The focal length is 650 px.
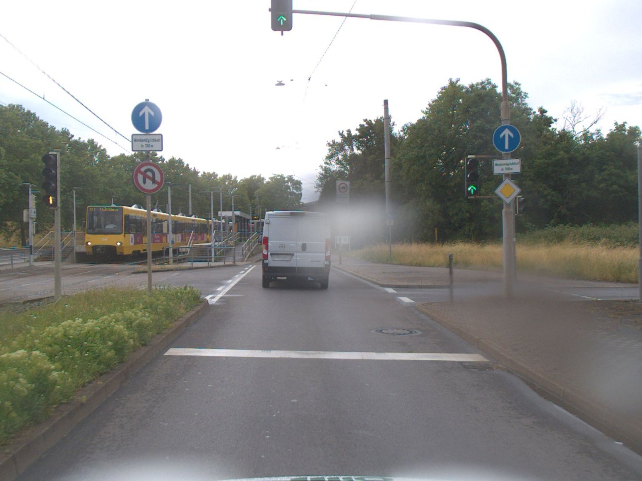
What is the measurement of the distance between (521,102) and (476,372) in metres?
51.7

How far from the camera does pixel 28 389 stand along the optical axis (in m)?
4.68

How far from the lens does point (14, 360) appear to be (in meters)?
5.67

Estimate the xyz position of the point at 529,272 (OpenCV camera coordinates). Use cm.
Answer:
(831, 121, 2597)

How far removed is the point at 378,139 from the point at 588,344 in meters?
56.9

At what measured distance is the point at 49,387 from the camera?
4.87m

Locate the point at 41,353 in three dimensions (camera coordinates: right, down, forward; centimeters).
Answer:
(-221, 85, 509)

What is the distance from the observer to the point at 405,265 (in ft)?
97.5

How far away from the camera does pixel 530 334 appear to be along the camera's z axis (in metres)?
9.70

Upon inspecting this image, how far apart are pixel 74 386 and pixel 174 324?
13.9 feet

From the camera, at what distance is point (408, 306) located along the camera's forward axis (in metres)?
13.8

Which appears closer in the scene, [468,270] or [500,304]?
[500,304]

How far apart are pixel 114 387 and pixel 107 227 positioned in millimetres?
36887

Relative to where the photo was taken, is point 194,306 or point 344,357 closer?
point 344,357

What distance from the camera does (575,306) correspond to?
42.2 feet

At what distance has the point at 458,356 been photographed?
833 centimetres

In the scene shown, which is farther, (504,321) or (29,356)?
(504,321)

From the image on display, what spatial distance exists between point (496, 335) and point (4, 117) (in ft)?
250

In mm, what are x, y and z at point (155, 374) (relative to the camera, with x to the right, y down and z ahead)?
(-1720, 1334, 6699)

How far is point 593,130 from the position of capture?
47.0 meters

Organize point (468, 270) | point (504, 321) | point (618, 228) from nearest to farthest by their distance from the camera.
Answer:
point (504, 321) < point (468, 270) < point (618, 228)

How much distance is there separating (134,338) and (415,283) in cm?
1418

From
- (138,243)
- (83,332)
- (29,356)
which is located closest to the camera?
(29,356)
